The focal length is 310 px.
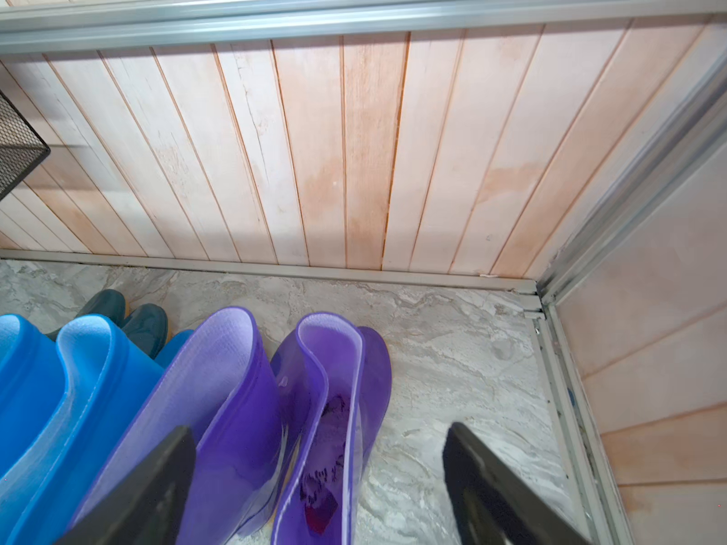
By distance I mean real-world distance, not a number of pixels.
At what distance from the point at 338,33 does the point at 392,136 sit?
0.417 feet

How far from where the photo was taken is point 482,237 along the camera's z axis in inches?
19.62

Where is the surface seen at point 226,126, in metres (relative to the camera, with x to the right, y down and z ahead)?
(-0.180, -0.178, 0.375)

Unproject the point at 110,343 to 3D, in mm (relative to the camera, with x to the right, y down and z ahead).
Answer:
(-179, 47, 193)

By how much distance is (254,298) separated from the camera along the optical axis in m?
0.52

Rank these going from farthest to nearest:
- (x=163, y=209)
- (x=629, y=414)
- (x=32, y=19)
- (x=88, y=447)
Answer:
(x=163, y=209)
(x=629, y=414)
(x=32, y=19)
(x=88, y=447)

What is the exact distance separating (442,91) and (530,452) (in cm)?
41.5

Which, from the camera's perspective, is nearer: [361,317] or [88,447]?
[88,447]

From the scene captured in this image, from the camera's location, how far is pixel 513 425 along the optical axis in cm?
43.0

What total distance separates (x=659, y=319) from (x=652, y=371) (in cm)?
5.8

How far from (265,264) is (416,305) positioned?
290mm

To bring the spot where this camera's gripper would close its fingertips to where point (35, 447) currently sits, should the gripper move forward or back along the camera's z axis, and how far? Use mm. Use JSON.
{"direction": "forward", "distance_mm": 62}

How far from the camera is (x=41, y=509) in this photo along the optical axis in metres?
0.15

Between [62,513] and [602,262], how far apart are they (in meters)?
0.61

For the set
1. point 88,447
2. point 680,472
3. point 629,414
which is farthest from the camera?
point 629,414

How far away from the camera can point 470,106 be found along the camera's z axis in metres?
0.35

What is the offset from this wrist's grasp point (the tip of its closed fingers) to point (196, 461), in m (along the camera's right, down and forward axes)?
(-0.087, 0.056, 0.076)

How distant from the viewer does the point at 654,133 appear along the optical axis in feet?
1.21

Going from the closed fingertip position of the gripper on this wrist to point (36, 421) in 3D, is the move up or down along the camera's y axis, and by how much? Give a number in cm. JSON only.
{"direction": "down", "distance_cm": 5.8}

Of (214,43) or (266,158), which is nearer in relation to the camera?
(214,43)

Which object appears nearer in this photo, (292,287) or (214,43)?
(214,43)

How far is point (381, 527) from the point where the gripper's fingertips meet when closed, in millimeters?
356

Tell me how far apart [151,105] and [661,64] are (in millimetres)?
544

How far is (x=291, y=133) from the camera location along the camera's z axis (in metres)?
0.38

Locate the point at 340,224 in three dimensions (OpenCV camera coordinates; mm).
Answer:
(-41, -74, 492)

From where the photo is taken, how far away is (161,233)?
0.52 m

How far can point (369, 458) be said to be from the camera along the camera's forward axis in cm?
40.1
